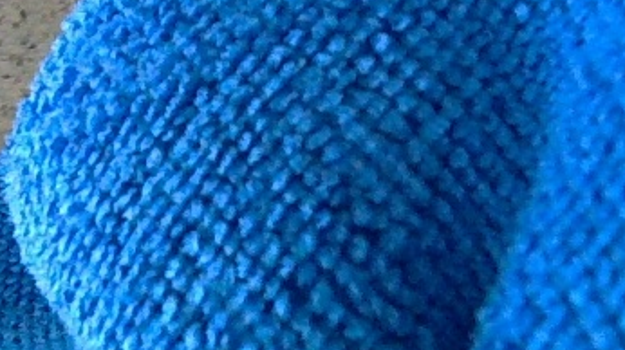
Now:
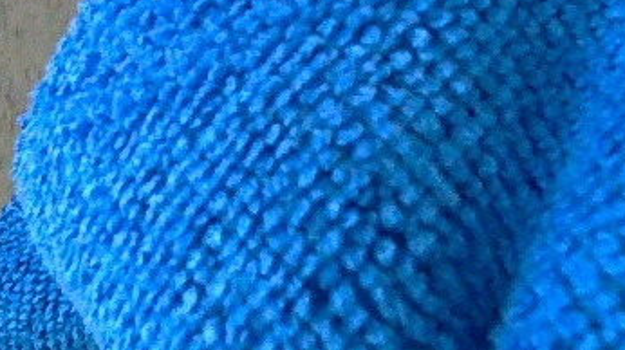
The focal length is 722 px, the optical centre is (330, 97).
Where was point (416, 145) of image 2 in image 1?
moved
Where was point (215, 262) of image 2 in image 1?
moved
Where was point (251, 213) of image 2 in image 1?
moved
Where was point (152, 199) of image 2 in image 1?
moved
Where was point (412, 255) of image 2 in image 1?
moved
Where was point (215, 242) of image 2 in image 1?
moved
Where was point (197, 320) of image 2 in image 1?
moved
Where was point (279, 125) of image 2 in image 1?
moved
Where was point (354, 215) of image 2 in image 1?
moved
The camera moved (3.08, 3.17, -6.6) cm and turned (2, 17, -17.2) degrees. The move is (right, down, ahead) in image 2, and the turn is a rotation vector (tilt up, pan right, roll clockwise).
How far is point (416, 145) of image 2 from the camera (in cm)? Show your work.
In image 1: it moved, so can't triangulate
Depth ≈ 6.4 cm
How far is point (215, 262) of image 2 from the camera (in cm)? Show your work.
In image 1: it moved, so can't triangulate
Depth ≈ 6.5 cm
